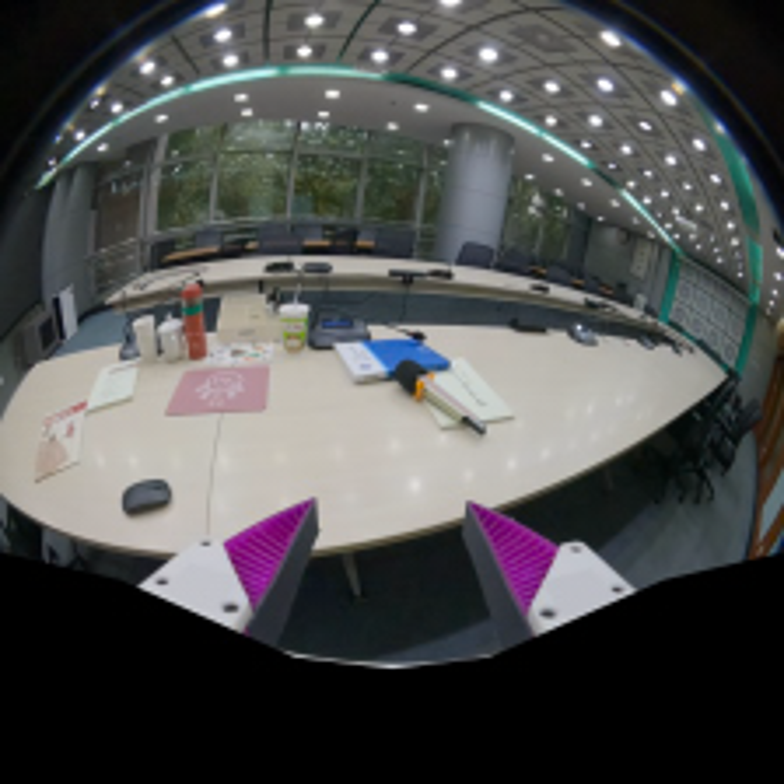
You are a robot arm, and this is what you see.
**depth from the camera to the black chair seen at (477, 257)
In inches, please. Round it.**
About 144in.

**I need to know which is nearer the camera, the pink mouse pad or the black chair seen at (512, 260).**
The pink mouse pad.

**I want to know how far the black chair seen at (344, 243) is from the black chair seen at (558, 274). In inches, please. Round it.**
About 111in.

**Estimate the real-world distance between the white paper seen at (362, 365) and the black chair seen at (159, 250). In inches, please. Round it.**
About 203in.

